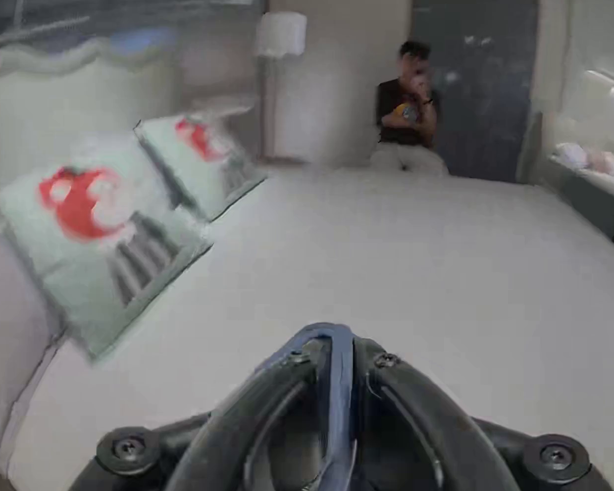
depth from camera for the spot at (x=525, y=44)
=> The z-distance from the camera to the spot at (x=525, y=44) is 1.72 m.
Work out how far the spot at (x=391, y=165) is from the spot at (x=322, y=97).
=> In the real scene, the spot at (x=391, y=165) and the spot at (x=322, y=97) are separated by 1.43 m, point to point.
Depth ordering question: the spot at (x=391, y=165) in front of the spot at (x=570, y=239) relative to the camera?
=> Nope
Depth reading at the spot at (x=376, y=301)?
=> From the lens, the spot at (x=376, y=301) is about 0.54 m away.
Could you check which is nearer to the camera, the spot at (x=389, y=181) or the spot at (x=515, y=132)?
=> In the comparison between the spot at (x=389, y=181) and the spot at (x=515, y=132), the closer to the camera is the spot at (x=389, y=181).
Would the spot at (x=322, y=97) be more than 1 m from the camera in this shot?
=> Yep
